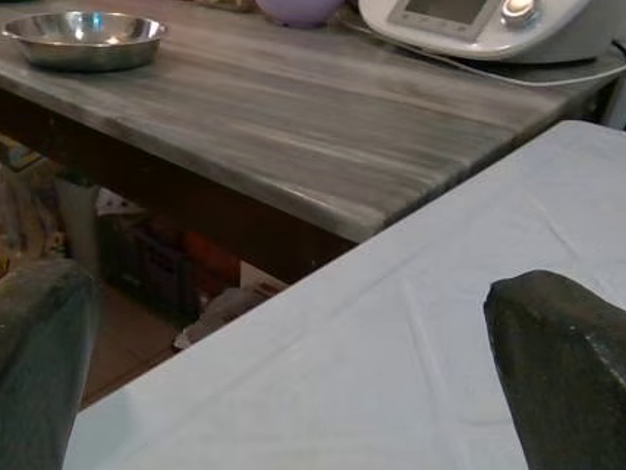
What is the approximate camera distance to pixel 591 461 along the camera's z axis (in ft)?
0.239

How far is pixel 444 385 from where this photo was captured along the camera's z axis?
23.4cm

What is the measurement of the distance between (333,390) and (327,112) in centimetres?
34.5

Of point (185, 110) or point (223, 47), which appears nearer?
point (185, 110)

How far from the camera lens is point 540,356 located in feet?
0.280

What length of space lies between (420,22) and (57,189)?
971 mm

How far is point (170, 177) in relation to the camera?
0.451 metres

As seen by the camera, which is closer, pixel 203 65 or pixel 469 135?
pixel 469 135

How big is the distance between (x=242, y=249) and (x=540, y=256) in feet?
0.678

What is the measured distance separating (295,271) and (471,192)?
0.130 m

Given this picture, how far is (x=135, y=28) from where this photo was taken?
63.4 centimetres

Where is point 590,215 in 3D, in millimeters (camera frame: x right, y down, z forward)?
(178, -12, 401)

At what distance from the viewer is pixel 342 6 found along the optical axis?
2.821 feet

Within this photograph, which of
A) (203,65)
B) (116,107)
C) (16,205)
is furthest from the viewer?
(16,205)

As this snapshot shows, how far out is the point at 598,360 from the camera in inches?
2.84

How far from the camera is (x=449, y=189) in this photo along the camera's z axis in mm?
434

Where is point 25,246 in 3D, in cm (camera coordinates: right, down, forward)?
(-68.6, 2.7, 137.6)

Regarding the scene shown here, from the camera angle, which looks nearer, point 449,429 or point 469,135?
point 449,429

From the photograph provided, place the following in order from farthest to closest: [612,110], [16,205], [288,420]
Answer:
1. [16,205]
2. [612,110]
3. [288,420]

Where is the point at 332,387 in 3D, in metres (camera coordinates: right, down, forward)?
(0.007, 0.058, 0.225)

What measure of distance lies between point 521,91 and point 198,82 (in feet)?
1.106

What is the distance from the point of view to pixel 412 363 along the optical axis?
24.4 cm

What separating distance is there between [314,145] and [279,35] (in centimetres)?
39.4
